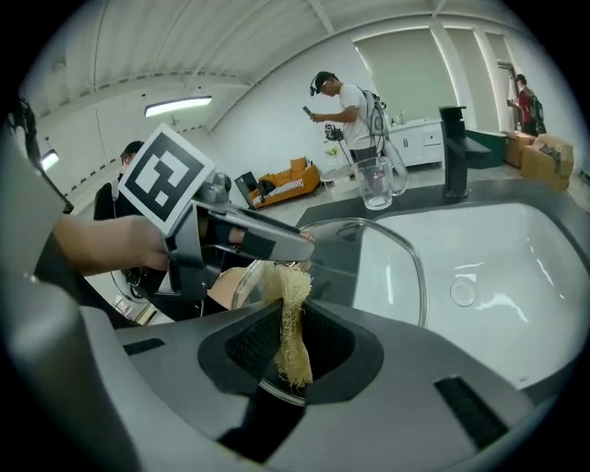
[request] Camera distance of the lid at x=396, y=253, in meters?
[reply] ~0.175 meters
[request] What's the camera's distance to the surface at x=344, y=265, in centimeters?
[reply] ~20.8 centimeters
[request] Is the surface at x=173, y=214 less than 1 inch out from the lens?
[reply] no
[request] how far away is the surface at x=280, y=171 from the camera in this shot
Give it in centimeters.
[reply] ~322.6 centimeters
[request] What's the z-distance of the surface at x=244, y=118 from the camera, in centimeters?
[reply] ~260.3 centimeters
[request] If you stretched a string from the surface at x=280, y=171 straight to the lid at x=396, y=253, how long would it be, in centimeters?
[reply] ~344.7 centimeters
